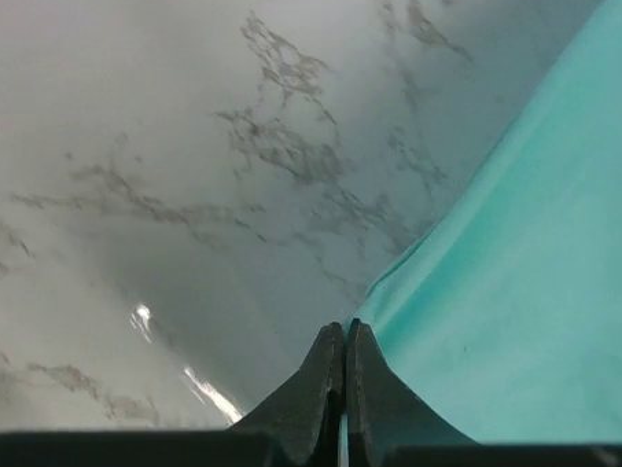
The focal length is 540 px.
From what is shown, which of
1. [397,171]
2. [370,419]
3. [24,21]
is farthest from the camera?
[397,171]

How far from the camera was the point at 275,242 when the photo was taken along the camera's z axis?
291mm

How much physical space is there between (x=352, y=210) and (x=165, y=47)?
125 mm

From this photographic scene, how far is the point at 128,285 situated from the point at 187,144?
0.250ft

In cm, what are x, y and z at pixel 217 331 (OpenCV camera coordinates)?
(-4.9, 5.2, 28.7)

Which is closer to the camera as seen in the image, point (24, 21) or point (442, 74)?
point (24, 21)

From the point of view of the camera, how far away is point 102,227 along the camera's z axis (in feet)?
0.89

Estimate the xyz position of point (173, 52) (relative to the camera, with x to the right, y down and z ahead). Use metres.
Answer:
(-0.067, -0.088, 0.275)

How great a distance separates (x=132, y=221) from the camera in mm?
275

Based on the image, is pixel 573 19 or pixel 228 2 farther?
pixel 573 19

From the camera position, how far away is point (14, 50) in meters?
0.26

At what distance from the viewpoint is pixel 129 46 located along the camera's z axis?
0.27m

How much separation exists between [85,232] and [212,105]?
0.09 metres

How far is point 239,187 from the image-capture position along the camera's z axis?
0.28 meters

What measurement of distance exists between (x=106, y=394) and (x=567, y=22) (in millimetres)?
337

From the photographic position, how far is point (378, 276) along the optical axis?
0.30 m

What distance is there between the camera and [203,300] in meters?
0.28

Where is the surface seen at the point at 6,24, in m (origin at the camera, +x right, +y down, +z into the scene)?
(-0.137, -0.094, 0.259)

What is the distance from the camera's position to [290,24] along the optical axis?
0.29 m

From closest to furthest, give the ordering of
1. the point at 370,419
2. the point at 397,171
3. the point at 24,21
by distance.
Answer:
the point at 370,419 < the point at 24,21 < the point at 397,171

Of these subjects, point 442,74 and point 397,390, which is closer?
point 397,390

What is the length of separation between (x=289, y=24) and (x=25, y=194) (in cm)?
15.4

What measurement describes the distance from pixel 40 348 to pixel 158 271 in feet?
0.22
